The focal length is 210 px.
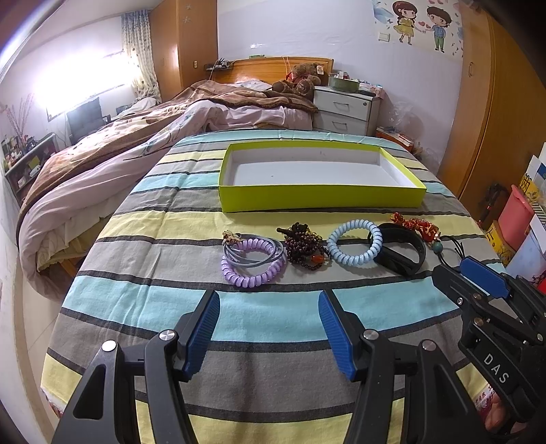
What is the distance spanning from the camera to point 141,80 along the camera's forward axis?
1.713 m

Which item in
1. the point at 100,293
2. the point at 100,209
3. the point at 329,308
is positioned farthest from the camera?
the point at 100,209

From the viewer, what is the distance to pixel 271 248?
0.631ft

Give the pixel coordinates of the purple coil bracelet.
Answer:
[253,261]

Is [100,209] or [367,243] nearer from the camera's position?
[367,243]

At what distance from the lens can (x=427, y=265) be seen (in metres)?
0.181

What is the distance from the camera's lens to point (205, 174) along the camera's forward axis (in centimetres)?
30.9

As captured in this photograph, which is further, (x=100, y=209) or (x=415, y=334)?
(x=100, y=209)

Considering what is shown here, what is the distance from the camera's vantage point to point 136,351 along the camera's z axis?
2.49 inches

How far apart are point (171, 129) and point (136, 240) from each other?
2.078 ft

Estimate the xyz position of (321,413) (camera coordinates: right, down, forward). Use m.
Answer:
(0.033, 0.111, 0.096)

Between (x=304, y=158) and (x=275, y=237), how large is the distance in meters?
0.201

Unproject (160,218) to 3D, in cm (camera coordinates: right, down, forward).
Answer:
(-13.3, -2.5, 22.8)

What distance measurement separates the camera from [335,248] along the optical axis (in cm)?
19.3

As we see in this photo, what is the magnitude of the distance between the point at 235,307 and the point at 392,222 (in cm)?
20.8

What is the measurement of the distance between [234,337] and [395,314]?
0.429ft

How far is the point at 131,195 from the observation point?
0.891ft

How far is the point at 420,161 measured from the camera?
1313mm
